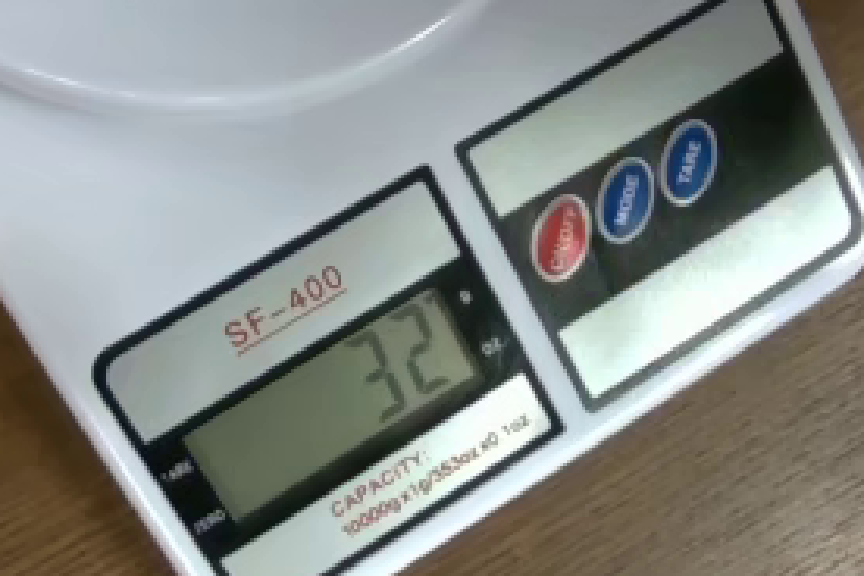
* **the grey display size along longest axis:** 5.2 centimetres
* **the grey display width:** 1.7 centimetres
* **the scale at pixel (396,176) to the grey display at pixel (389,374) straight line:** 3.4 centimetres
